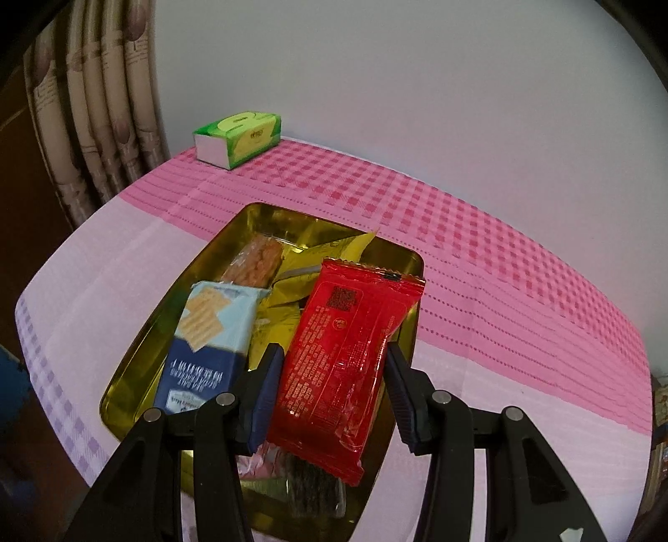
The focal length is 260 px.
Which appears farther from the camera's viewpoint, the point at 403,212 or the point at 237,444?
the point at 403,212

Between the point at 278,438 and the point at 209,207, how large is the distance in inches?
11.85

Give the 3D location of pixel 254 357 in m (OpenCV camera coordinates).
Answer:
(-0.055, 0.052, 0.169)

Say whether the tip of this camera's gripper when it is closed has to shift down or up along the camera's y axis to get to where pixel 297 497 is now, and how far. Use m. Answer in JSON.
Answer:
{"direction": "down", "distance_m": 0.070}

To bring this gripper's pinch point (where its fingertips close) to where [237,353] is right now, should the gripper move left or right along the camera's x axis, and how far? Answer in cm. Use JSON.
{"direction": "left", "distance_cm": 6.2}

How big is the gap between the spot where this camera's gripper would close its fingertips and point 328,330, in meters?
0.017

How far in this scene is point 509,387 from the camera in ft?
0.645

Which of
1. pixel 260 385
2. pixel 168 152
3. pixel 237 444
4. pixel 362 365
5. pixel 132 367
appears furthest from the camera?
pixel 168 152

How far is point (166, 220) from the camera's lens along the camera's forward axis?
280mm

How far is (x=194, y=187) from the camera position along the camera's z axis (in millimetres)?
329

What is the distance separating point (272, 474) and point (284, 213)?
21.6 cm

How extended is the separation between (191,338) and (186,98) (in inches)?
27.32

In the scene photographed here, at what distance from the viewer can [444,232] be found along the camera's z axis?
32.7 centimetres

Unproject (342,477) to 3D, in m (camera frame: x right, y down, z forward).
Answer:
(0.004, 0.079, 0.083)

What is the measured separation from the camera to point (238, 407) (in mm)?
71

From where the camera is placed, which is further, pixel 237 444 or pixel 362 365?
pixel 362 365

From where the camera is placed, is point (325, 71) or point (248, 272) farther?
point (325, 71)

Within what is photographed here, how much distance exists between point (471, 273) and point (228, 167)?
0.389 m

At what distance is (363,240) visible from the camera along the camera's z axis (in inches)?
7.99

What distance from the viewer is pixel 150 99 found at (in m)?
0.483

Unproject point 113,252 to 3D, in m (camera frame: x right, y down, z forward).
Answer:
(-0.282, -0.040, 0.239)

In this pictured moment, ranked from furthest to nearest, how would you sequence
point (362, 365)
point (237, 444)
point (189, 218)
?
point (189, 218) → point (362, 365) → point (237, 444)

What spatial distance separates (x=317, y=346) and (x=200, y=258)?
134 millimetres

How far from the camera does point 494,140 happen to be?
298mm

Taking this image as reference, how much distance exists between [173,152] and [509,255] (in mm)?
944

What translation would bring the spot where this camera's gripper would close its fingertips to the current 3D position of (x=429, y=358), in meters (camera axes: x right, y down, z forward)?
(0.086, 0.031, 0.083)

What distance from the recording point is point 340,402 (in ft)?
0.326
